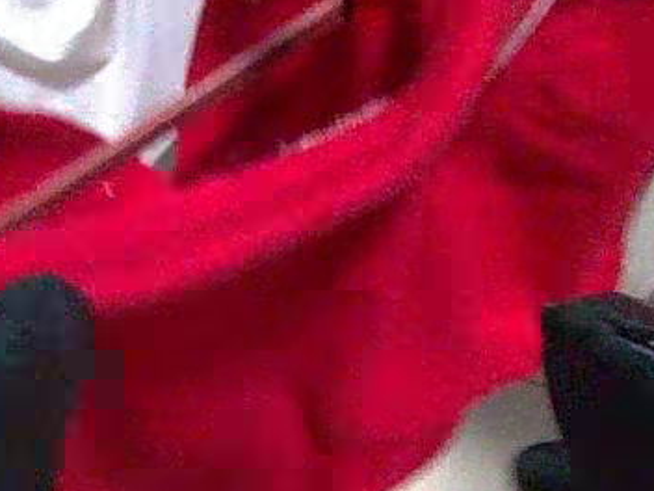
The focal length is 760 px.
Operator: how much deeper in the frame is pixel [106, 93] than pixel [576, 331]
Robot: 61.9 centimeters
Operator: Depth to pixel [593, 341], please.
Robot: 8.9 centimeters
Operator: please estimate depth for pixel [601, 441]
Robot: 8.8 centimeters
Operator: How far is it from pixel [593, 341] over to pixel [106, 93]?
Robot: 68.5 centimeters
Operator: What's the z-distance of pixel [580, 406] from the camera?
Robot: 9.3 centimeters
